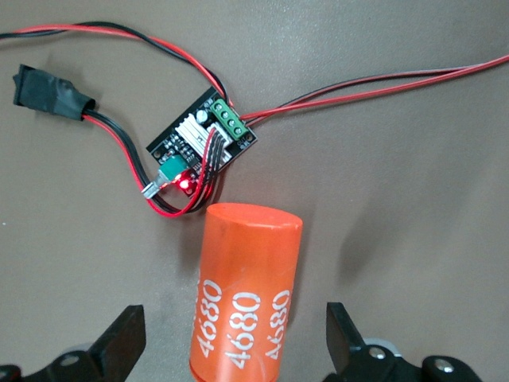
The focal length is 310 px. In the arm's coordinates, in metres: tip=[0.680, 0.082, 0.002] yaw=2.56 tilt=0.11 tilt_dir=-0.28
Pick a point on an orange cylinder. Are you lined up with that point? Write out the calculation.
Orange cylinder: at (251, 242)
Going straight down, the gripper lands at: (237, 311)
Offset right in the image ≈ 0.013 m
Offset up in the image ≈ 0.048 m
Image right, in the arm's axes = (cos(yaw), sin(yaw)) = (cos(2.56), sin(2.56)) = (-0.836, 0.549)
Image up, in the arm's axes = (-sin(yaw), cos(yaw)) = (-0.549, -0.836)
Move = offset right · image right + offset up · image up = 0.013 · (-0.836, 0.549) + 0.048 · (-0.549, -0.836) = (-0.037, -0.033) m
New position = tip + move = (0.680, 0.082) + (-0.037, -0.033) = (0.643, 0.049) m
Distance to move = √((-0.037)² + (-0.033)²) = 0.050 m
Lined up (within 0.02 m)? 0.050 ≥ 0.02, so no
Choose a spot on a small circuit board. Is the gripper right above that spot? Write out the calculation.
Small circuit board: at (177, 149)
Going straight down, the gripper lands at: (237, 311)
Offset right in the image ≈ -0.031 m
Offset up in the image ≈ 0.086 m
Image right, in the arm's axes = (cos(yaw), sin(yaw)) = (cos(2.56), sin(2.56)) = (-0.836, 0.549)
Image up, in the arm's axes = (-sin(yaw), cos(yaw)) = (-0.549, -0.836)
Move = offset right · image right + offset up · image up = -0.031 · (-0.836, 0.549) + 0.086 · (-0.549, -0.836) = (-0.021, -0.089) m
New position = tip + move = (0.680, 0.082) + (-0.021, -0.089) = (0.659, -0.007) m
Distance to move = √((-0.021)² + (-0.089)²) = 0.091 m
Lined up (within 0.02 m)? 0.091 ≥ 0.02, so no
